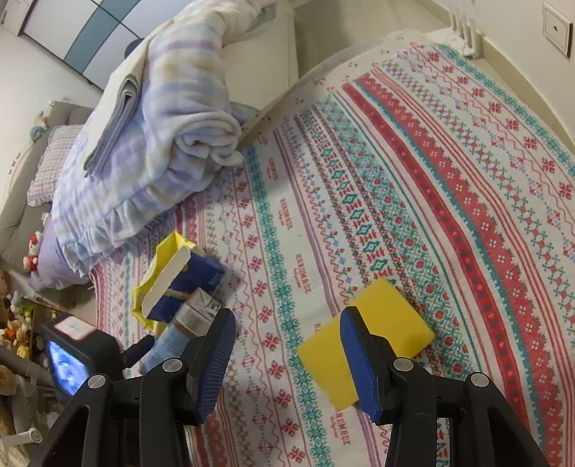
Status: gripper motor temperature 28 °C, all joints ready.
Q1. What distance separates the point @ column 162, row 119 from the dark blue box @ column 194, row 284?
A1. ~18.5 centimeters

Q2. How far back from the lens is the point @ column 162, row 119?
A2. I'd estimate 24.6 centimeters.

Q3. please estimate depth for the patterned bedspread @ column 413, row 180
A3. It's roughly 22.5 centimeters from the lens.

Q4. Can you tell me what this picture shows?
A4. A robot gripper's dark fingers reach over a patterned cloth with a few yellow and blue items on it, near a bundled plaid blanket and some soft toys.

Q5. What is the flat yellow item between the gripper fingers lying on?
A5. It is lying on the patterned cloth.

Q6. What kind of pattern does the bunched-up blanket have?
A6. A pale plaid check

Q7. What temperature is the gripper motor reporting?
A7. The gripper motor is reporting 28 °C.

